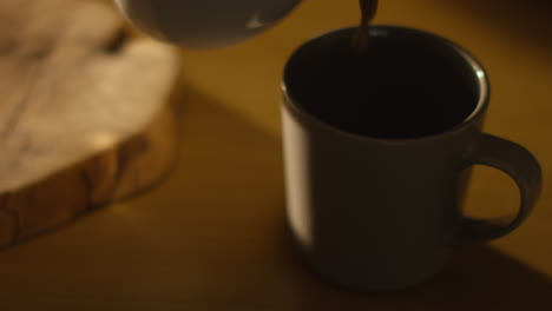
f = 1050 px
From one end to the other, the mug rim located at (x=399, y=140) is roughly 3in.
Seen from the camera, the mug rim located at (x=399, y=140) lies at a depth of 16in.
